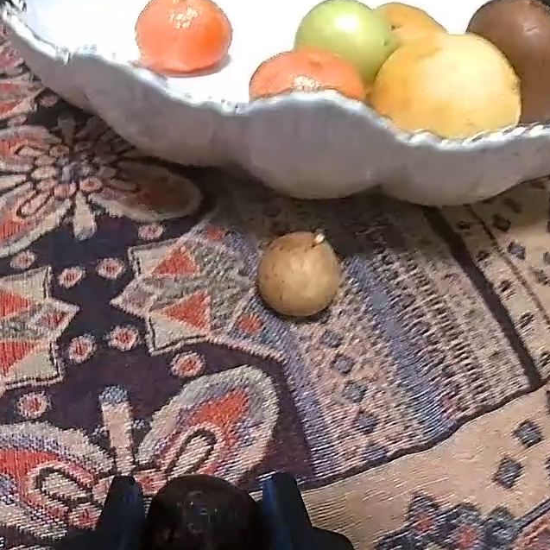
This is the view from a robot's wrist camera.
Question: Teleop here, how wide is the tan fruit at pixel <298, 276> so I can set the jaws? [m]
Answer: 0.026 m

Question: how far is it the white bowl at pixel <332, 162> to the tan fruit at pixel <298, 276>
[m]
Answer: 0.034 m

